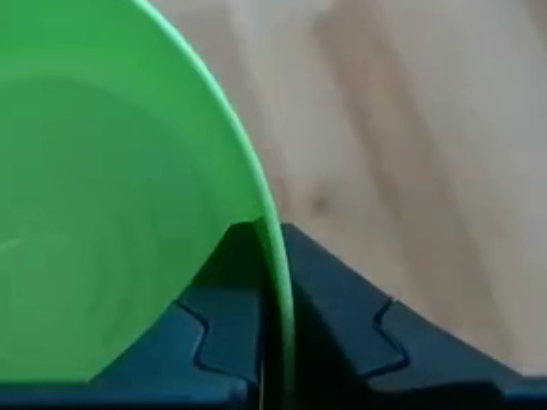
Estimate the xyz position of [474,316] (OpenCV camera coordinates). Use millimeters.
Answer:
(73, 40, 236)

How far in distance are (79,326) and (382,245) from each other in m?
0.133

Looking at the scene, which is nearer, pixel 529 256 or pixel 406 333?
pixel 406 333

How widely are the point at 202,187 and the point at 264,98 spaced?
0.117m

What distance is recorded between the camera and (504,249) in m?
0.237

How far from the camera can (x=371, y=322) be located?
0.072 meters

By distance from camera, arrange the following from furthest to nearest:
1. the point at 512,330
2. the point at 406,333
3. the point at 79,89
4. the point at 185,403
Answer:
the point at 512,330 → the point at 79,89 → the point at 406,333 → the point at 185,403

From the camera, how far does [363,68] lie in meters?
0.239

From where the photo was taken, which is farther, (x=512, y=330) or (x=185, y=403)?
(x=512, y=330)

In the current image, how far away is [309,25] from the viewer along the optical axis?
9.44 inches

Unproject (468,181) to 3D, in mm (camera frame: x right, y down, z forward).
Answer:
(73, -10, 238)

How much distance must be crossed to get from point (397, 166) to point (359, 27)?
5.6cm

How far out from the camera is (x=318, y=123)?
238 millimetres

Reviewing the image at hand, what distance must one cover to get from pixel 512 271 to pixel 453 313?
0.086ft

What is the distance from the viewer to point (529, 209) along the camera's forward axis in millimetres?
237

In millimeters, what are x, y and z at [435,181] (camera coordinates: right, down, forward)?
(60, -10, 238)

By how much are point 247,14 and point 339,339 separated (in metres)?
0.194

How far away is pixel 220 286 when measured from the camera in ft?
0.262

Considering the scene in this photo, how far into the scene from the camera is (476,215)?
23.7cm

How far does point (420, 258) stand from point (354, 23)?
9.4cm

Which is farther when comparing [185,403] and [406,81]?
[406,81]

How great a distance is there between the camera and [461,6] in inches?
9.45

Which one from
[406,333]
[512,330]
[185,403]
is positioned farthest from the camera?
[512,330]
